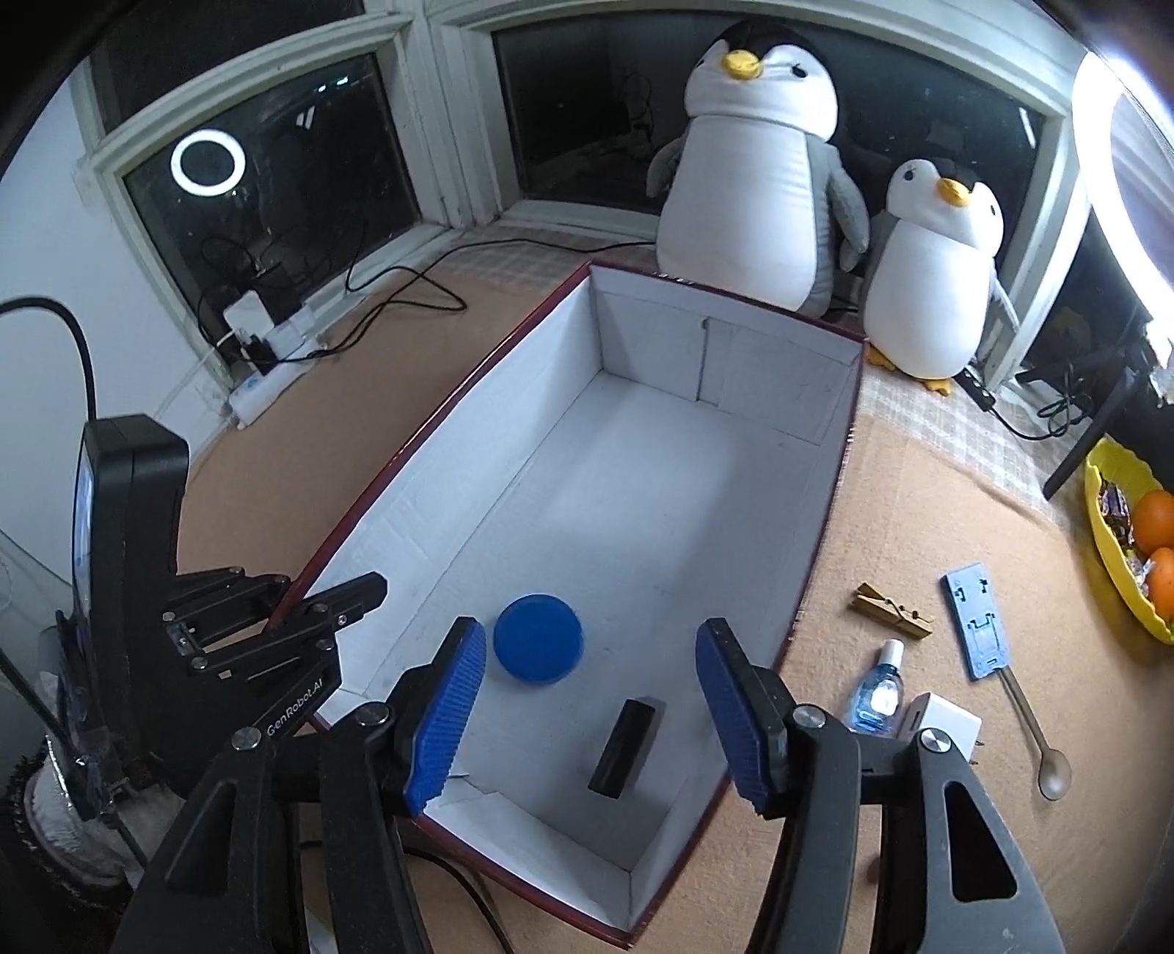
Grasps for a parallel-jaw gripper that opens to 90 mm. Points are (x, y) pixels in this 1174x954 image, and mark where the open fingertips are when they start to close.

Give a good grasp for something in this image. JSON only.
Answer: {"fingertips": [[834, 590], [944, 636]]}

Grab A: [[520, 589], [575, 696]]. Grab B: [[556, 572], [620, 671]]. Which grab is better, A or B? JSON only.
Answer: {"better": "A", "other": "slips"}

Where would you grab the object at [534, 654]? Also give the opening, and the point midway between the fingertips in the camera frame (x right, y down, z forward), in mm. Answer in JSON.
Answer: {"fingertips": [[489, 608], [601, 677]], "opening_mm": 77, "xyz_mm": [-26, 73, 244]}

